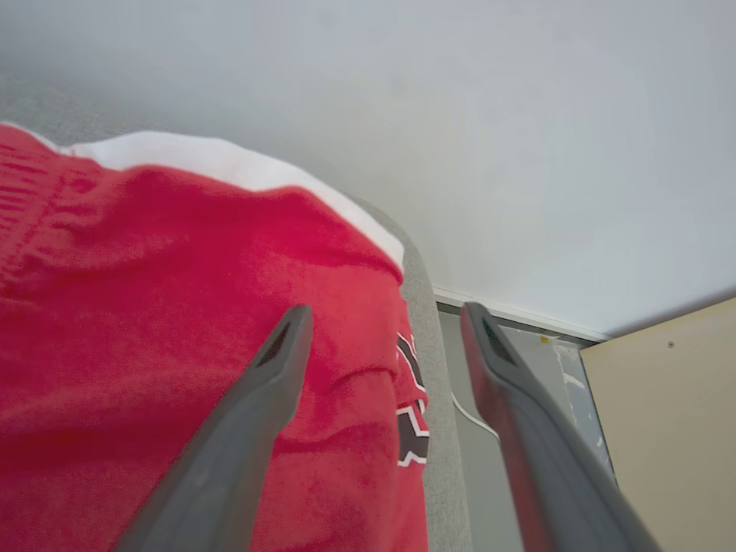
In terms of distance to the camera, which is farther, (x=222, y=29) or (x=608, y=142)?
(x=608, y=142)

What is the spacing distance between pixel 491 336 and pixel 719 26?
409mm

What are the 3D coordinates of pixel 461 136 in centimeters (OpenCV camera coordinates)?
(9.6, -14.3, 39.0)

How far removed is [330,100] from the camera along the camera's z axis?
0.36 metres

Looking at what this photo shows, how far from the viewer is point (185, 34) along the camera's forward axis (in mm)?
313

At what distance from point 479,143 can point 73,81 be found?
1.218ft

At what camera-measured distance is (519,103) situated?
361 millimetres

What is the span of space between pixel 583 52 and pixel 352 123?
214mm

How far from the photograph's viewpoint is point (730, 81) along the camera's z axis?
33.7 centimetres

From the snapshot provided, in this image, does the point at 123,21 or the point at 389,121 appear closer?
the point at 123,21

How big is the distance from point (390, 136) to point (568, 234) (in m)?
0.30

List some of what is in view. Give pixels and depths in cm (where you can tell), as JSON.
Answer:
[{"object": "pale wall", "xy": [521, 115], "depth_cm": 37.1}, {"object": "garment", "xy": [99, 344]}]

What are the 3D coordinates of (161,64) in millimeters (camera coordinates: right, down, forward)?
(-170, -174, 331)

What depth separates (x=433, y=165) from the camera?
418 mm

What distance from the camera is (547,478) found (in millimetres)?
57

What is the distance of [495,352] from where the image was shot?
0.09 m

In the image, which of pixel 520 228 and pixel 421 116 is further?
pixel 520 228

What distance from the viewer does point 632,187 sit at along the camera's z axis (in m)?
0.45
